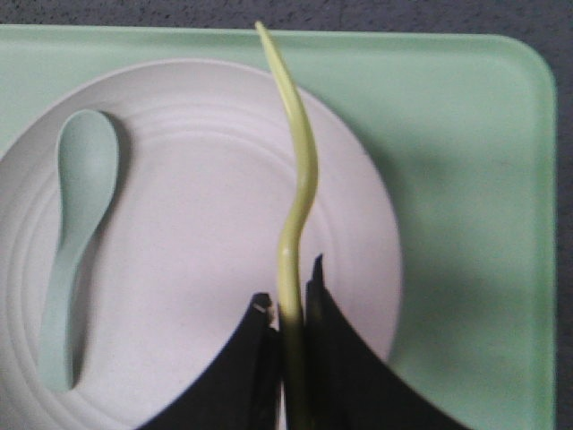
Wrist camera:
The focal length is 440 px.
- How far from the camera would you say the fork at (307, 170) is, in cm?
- approx. 12.1 cm
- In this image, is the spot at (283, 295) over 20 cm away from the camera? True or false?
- false
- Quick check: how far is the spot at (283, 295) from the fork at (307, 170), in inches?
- approx. 1.4 in
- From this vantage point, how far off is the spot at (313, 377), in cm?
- approx. 9.7 cm
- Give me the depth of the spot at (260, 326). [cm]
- approx. 9.3 cm
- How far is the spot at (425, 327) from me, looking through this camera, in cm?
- approx. 22.9 cm
